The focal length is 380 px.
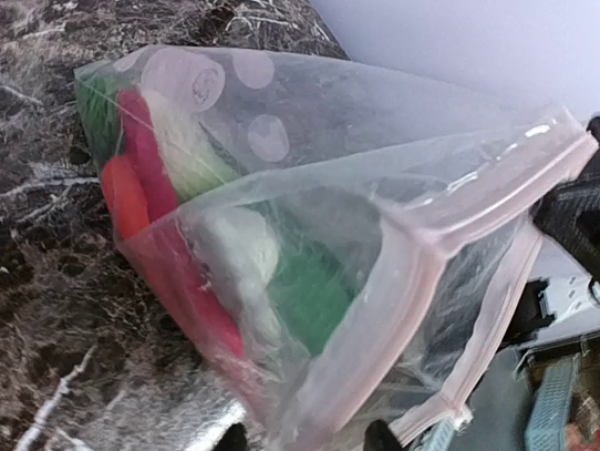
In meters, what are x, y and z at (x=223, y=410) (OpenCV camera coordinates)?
(-0.058, 0.138, 0.257)

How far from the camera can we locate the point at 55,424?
0.176m

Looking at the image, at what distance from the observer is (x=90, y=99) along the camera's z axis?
235 mm

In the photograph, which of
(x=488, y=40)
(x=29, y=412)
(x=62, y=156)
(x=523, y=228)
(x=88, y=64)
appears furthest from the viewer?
(x=488, y=40)

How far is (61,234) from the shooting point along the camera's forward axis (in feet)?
0.732

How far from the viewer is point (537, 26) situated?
0.477 metres

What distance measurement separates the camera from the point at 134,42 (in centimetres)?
31.8

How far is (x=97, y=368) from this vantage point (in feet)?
0.686

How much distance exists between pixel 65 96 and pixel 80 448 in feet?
0.845

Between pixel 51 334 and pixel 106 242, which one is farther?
pixel 106 242

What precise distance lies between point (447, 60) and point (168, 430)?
0.664 metres

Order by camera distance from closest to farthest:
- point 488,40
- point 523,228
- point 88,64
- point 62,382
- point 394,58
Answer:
point 523,228 < point 62,382 < point 88,64 < point 488,40 < point 394,58

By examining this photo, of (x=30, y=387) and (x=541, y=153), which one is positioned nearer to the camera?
(x=541, y=153)

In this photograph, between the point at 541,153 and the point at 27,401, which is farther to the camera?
the point at 27,401

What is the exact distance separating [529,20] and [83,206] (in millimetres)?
665

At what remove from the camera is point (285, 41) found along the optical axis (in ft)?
1.631

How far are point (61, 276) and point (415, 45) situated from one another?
0.645m

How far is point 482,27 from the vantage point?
0.533 meters

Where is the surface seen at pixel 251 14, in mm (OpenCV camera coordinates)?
(-66, -291, 468)

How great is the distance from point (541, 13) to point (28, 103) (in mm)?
691

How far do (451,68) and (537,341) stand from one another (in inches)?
23.16

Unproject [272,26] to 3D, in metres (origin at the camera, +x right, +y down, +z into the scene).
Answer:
(-0.038, -0.284, 0.491)

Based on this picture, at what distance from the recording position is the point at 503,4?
19.52 inches
